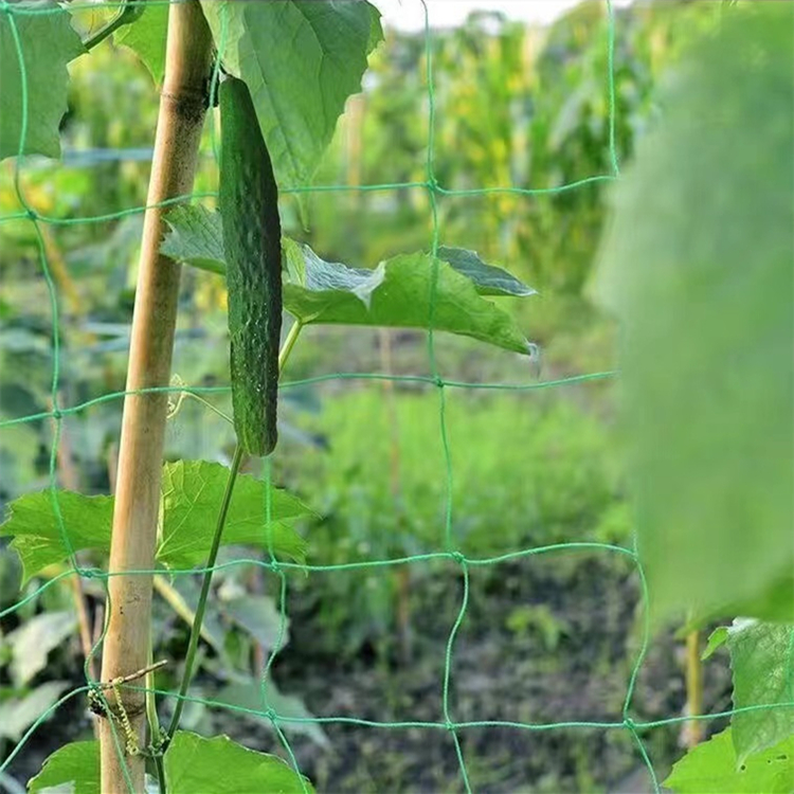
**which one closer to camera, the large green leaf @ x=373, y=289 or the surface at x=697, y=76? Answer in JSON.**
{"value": "surface at x=697, y=76"}

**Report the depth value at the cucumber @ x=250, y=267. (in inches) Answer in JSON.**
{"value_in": 43.1}

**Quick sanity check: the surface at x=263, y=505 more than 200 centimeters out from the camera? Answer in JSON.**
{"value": false}

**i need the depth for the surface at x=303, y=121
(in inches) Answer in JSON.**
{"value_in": 43.0}

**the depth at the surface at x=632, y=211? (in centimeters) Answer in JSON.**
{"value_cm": 75.3}

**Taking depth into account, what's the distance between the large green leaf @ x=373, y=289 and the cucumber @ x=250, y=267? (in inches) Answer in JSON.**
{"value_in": 2.6}

